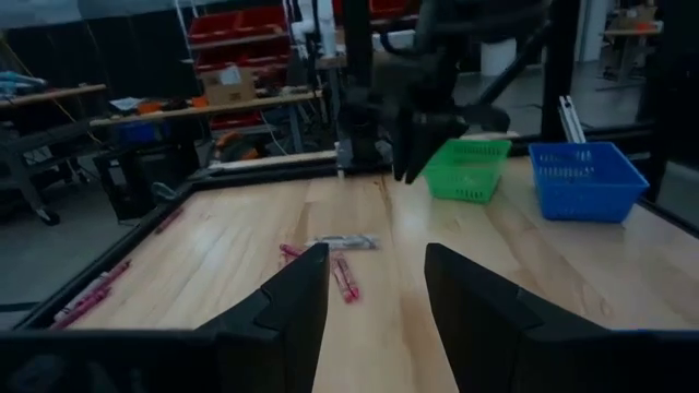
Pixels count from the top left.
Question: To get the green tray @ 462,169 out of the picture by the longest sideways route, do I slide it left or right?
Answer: Left

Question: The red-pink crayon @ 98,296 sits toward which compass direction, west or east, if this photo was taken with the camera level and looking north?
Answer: West

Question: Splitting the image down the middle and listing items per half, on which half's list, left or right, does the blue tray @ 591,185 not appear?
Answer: Left

